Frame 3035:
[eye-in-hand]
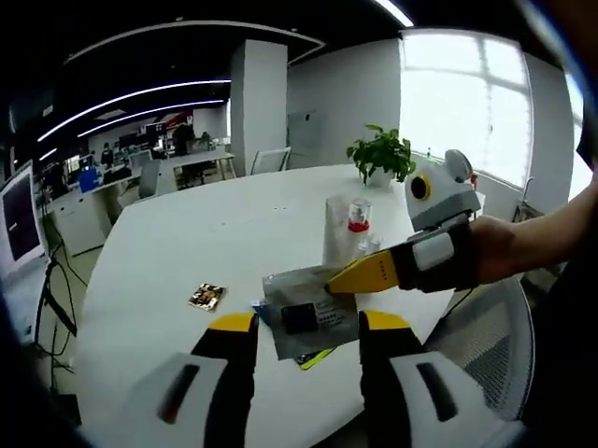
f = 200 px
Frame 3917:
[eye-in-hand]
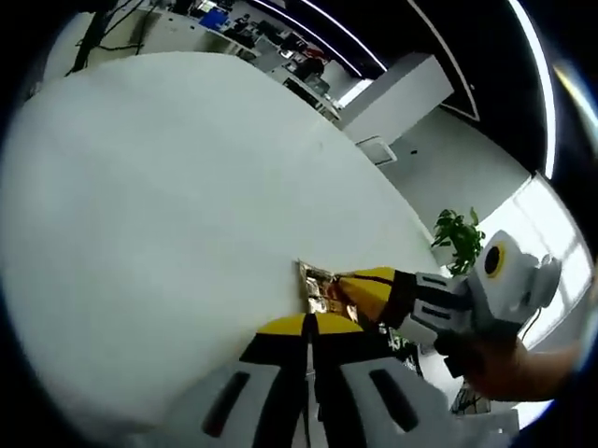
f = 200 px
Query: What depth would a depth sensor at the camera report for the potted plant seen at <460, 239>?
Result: 0.734 meters
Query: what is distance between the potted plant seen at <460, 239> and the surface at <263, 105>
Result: 0.982 meters
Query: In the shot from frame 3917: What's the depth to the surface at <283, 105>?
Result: 0.477 meters
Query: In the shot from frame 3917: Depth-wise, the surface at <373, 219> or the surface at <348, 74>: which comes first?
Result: the surface at <373, 219>
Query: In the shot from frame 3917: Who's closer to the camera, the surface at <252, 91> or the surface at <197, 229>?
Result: the surface at <197, 229>
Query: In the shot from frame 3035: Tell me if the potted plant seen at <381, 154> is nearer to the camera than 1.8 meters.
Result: yep
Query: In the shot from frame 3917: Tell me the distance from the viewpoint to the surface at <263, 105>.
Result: 0.357 meters
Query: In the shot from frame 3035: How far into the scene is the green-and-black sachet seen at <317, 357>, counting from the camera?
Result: 0.241 meters
